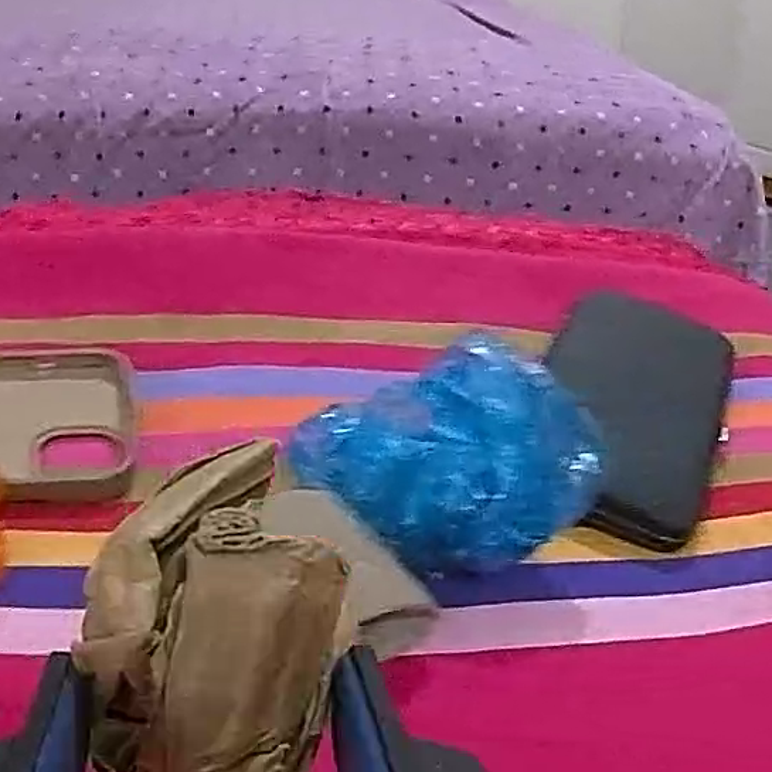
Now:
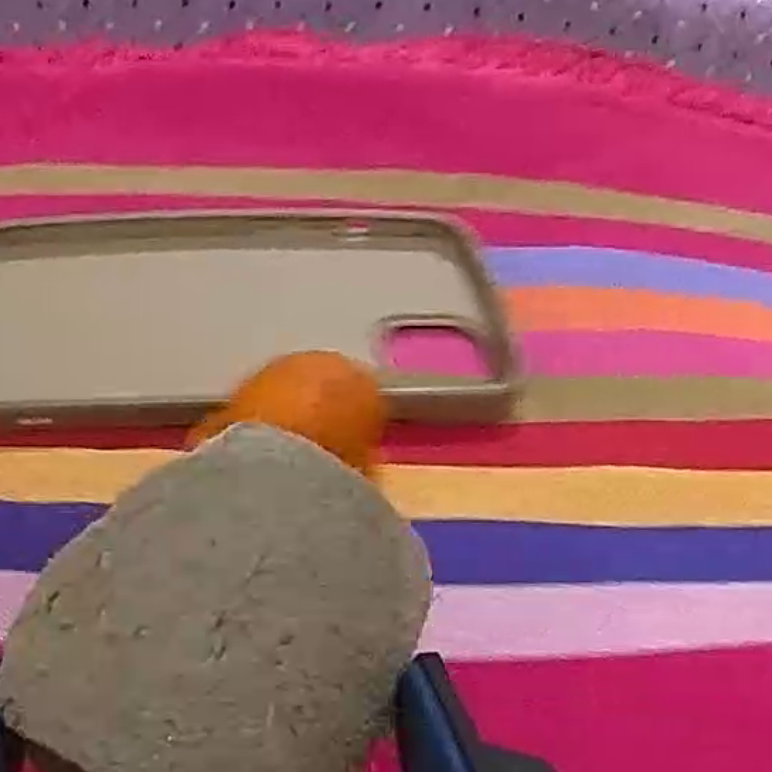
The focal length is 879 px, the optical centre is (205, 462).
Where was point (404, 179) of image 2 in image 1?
[103, 322]
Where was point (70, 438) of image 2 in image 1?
out of view
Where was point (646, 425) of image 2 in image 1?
hidden
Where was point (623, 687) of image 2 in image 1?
hidden
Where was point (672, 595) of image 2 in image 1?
hidden
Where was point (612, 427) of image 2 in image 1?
hidden
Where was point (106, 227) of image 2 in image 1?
out of view
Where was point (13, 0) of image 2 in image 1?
out of view
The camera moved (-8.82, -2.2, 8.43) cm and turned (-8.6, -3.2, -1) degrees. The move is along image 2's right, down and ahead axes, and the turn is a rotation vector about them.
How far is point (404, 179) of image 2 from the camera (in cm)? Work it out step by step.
In image 1: (103, 322)
Lens distortion: too large to triangulate
Depth by eye ≈ 27.7 cm
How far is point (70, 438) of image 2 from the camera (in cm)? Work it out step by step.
In image 1: out of view, so can't triangulate
Depth by eye ≈ 20.5 cm
